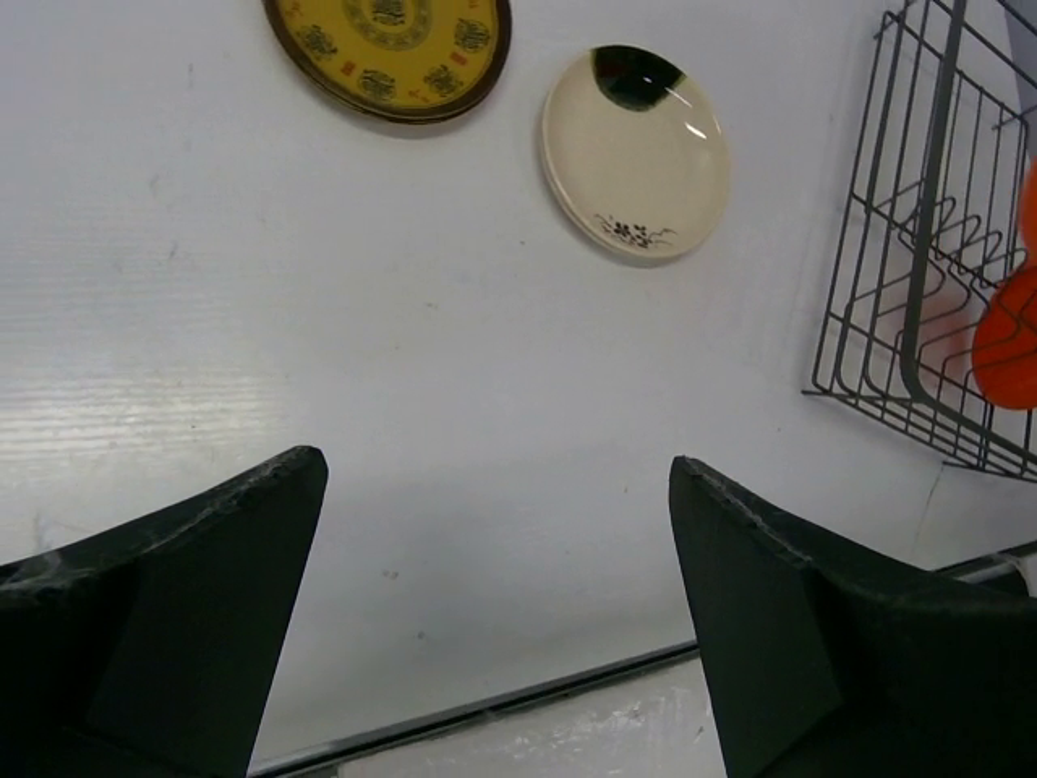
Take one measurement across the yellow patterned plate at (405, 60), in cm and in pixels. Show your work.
True size ≈ 12.9 cm
Opposite edges: (295, 61), (503, 61)
Size in the image = 503 - 295 = 208 px
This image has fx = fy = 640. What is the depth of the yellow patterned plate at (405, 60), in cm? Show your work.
Depth = focal length · true size / size in the image = 640 · 12.9 / 208 = 39.7 cm
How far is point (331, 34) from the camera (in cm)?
37.2
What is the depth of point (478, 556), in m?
0.381
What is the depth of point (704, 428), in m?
0.456
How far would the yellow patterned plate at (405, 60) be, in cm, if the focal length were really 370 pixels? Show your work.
Depth = focal length · true size / size in the image = 370 · 12.9 / 208 = 22.9 cm
